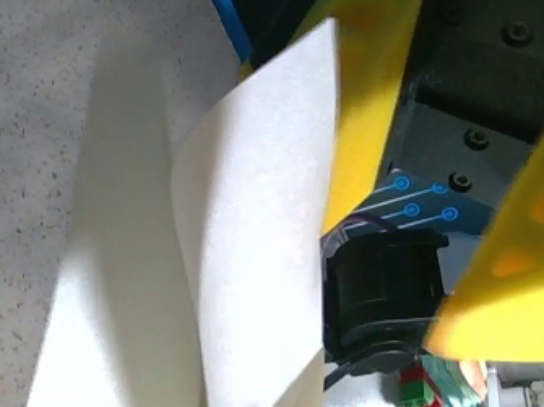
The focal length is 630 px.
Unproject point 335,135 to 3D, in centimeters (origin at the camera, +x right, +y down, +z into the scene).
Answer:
(1.2, -1.3, 12.6)

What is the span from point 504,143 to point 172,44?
1.282 feet

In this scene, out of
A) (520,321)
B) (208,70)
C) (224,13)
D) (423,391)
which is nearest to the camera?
(520,321)

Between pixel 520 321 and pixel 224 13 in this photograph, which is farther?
pixel 224 13

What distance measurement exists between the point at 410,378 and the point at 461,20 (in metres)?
0.750

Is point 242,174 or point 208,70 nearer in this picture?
point 242,174

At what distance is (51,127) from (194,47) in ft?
0.771

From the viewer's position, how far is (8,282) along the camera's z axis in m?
0.285

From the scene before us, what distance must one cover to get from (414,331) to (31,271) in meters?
0.241

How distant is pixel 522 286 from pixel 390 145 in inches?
2.93

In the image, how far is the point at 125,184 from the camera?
1.305 feet

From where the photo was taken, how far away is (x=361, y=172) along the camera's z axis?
149mm

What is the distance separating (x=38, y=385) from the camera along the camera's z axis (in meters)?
0.284

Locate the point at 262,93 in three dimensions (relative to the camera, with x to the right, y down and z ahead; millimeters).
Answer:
(-2, -21, 123)

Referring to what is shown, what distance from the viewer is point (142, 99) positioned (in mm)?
439

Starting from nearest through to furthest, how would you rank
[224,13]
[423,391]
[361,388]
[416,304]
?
1. [416,304]
2. [224,13]
3. [361,388]
4. [423,391]

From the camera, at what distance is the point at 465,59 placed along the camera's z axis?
16.4cm

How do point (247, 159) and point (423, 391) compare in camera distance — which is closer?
point (247, 159)

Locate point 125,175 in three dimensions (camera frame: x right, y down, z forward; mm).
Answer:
(-94, -18, 400)

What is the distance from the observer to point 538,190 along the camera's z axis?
0.113m

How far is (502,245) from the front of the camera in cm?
11.0

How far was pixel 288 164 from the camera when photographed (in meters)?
0.124

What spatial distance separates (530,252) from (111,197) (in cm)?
30.7
